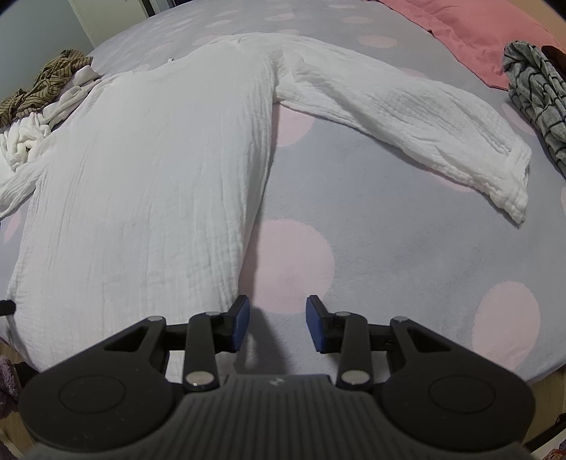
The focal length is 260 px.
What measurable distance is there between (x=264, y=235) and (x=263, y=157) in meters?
0.073

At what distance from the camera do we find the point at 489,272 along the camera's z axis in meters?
0.147

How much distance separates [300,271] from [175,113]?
256 millimetres

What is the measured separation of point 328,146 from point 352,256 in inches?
4.10

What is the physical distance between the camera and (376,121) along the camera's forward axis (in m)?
0.209

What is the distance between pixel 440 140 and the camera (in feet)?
0.643

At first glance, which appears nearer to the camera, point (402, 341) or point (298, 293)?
point (402, 341)

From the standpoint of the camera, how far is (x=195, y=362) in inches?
2.51

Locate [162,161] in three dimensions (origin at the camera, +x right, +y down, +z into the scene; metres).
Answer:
(-0.119, -0.078, 0.243)

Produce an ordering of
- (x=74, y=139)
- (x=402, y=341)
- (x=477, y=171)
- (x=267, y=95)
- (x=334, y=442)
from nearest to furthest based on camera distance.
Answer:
(x=334, y=442)
(x=402, y=341)
(x=477, y=171)
(x=267, y=95)
(x=74, y=139)

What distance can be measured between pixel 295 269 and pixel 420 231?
0.094 metres

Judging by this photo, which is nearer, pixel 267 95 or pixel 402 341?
pixel 402 341

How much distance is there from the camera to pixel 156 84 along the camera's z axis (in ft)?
1.173

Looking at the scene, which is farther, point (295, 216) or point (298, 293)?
point (295, 216)

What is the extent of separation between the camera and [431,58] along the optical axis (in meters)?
0.288

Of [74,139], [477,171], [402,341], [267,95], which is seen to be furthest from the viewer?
[74,139]

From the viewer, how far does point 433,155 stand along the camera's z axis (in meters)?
0.192

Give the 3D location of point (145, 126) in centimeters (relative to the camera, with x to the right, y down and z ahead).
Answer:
(-17.1, -14.3, 28.7)

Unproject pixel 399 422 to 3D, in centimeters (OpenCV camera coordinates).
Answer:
(2.4, 3.7, 4.0)

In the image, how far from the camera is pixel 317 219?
191mm

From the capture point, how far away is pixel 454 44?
0.299 m

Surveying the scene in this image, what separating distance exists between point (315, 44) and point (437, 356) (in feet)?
1.294

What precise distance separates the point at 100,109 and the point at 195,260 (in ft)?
1.313
